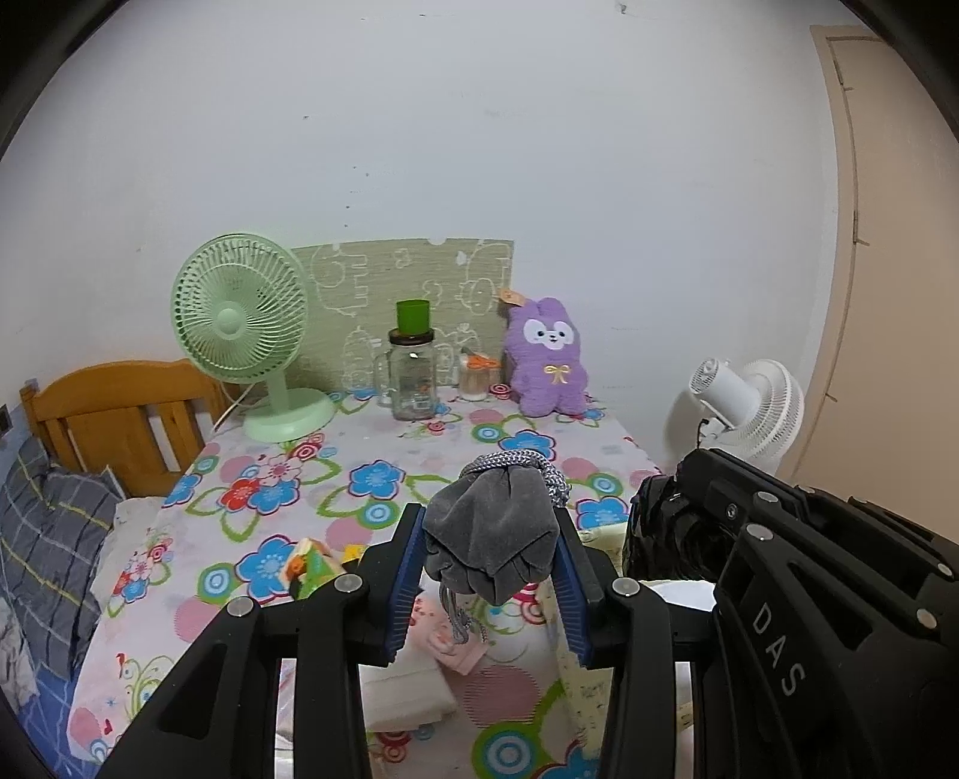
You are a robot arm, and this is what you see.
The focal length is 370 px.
<question>If the green fan at 238,301 and the purple plush rabbit swapped places, on which side of the green fan at 238,301 would the purple plush rabbit then be in the image, right or left?
1) right
2) left</question>
<answer>2)</answer>
<question>If a laser dot intended for the green fan at 238,301 fell on the purple plush rabbit, would the dot be off to the left or right of where it should be?
1) left
2) right</question>
<answer>2)</answer>
<question>In a re-render with exponential distance fog, which would show stronger contrast, the white fan at 757,407 or the green fan at 238,301?
1) the white fan
2) the green fan</question>
<answer>2)</answer>
